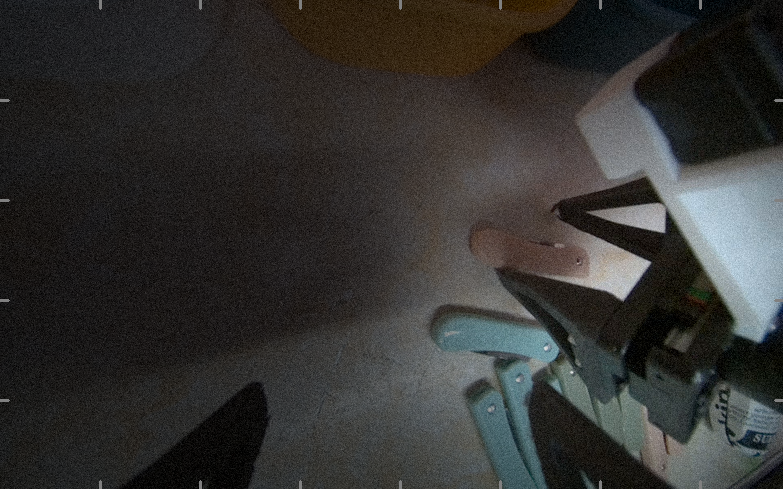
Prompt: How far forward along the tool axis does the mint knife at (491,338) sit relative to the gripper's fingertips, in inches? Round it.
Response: The mint knife at (491,338) is 3 inches ahead.

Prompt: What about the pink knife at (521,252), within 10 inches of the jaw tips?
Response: Yes.

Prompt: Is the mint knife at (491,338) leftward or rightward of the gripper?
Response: Right, no doubt.

